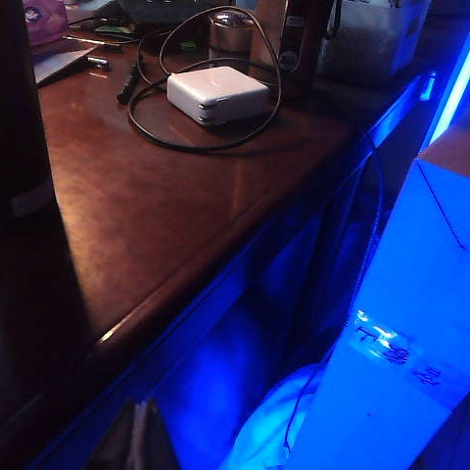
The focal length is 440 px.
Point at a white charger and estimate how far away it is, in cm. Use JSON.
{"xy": [218, 95], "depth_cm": 41.8}
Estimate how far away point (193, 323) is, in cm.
26.8
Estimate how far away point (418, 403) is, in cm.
41.9
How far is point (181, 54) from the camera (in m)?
0.602
